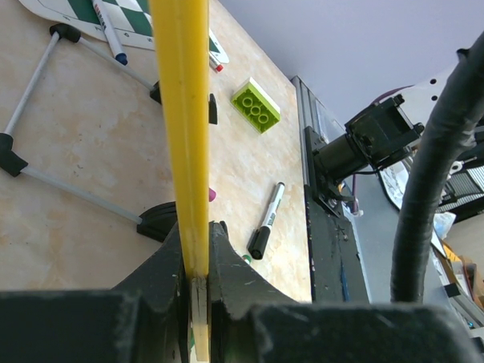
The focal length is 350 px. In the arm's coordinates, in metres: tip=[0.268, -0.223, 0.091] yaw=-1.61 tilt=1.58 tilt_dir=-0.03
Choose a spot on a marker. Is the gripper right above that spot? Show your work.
Marker: pixel (120, 54)
Going straight down, the gripper lands at: (102, 295)
Offset right in the image ≈ -0.033 m (measured parallel to the ground, though from here the point appears right of the landing spot)
Offset up in the image ≈ 0.216 m
Image right, in the arm's axes = (cos(yaw), sin(yaw)) = (cos(-1.61), sin(-1.61)) = (-0.039, -0.999)
Image up, in the arm's axes = (-sin(yaw), cos(yaw)) = (0.999, -0.039)
Move = offset right × image right + offset up × image up = -0.033 × (-0.039, -0.999) + 0.216 × (0.999, -0.039) = (0.217, 0.025) m
Goal = tip + move = (0.268, -0.223) + (0.217, 0.025) = (0.485, -0.198) m
Length of the move = √(0.217² + 0.025²) = 0.218 m
Lined up (within 0.02 m)? 0.218 ≥ 0.02, so no
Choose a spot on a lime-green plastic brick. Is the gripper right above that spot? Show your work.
Lime-green plastic brick: pixel (255, 104)
Going straight down, the gripper lands at: (102, 295)
Offset right in the image ≈ 0.156 m
Offset up in the image ≈ 0.306 m
Image right, in the arm's axes = (cos(yaw), sin(yaw)) = (cos(-1.61), sin(-1.61)) = (-0.039, -0.999)
Image up, in the arm's axes = (-sin(yaw), cos(yaw)) = (0.999, -0.039)
Move = offset right × image right + offset up × image up = 0.156 × (-0.039, -0.999) + 0.306 × (0.999, -0.039) = (0.300, -0.168) m
Goal = tip + move = (0.268, -0.223) + (0.300, -0.168) = (0.568, -0.391) m
Length of the move = √(0.300² + (-0.168)²) = 0.344 m
Lined up (within 0.02 m)? 0.344 ≥ 0.02, so no
